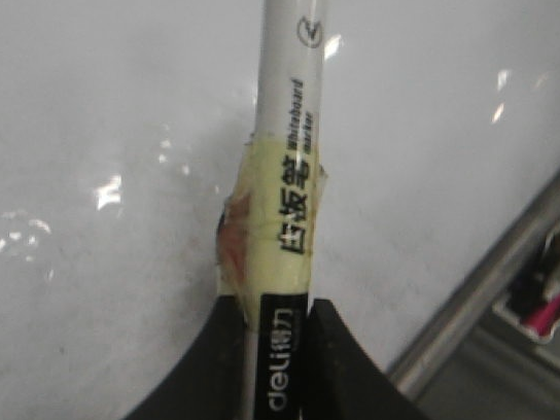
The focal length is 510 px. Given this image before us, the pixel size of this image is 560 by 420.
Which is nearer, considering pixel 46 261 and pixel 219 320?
pixel 219 320

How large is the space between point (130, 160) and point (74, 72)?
2.8 cm

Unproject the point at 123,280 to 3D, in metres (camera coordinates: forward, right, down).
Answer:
(0.148, -0.045, 0.020)

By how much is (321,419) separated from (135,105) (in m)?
0.103

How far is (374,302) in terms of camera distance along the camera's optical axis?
197mm

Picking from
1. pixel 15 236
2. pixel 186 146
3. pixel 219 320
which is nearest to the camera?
pixel 219 320

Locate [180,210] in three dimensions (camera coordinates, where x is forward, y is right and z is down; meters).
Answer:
(0.156, -0.031, 0.000)

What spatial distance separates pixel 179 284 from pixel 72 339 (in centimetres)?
3.3

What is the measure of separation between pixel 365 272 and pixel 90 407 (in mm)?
104

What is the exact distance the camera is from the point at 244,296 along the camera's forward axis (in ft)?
0.328

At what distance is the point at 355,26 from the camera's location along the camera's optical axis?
19.0cm

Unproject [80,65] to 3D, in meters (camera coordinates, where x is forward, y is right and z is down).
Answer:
(0.141, -0.056, -0.040)

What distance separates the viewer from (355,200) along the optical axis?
19.1 centimetres

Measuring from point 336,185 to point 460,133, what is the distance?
7.1 centimetres

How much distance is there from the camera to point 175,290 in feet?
0.512

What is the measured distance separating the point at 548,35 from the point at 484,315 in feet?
0.462

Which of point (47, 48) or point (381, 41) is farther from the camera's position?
point (381, 41)

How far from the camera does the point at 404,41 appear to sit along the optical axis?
20.3 cm

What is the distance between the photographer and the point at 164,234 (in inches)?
6.05

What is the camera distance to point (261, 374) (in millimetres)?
98

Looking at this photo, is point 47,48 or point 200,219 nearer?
point 47,48

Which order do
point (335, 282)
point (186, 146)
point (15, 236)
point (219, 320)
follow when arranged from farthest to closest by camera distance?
point (335, 282) → point (186, 146) → point (15, 236) → point (219, 320)

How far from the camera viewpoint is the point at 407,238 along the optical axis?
205mm
